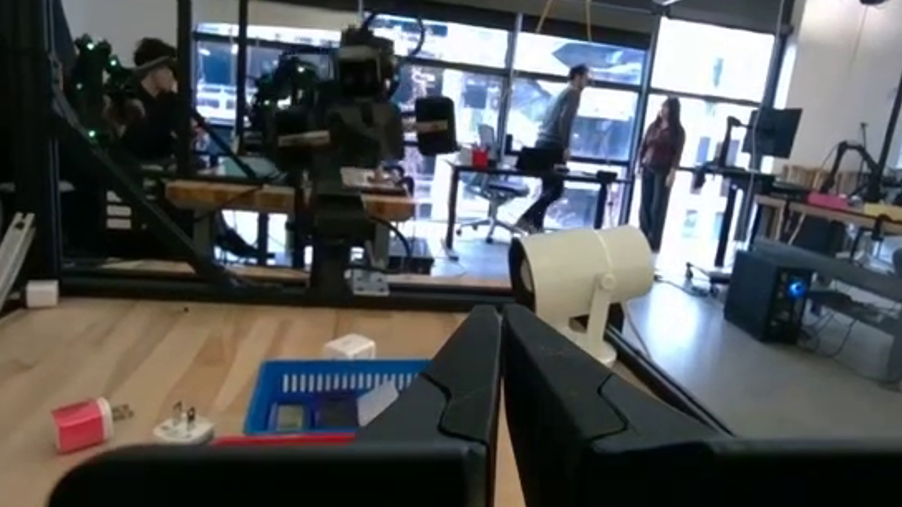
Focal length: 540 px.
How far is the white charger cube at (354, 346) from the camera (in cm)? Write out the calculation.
Real size ~ 5.2 cm
Edges: (324, 346), (373, 346)
Size in pixels = 373 - 324 = 49 px
Distance = focal length * real size / size in pixels = 540 * 5.2 / 49 = 57.3 cm
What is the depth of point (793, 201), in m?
3.272
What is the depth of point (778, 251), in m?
3.262
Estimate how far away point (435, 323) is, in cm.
73.4
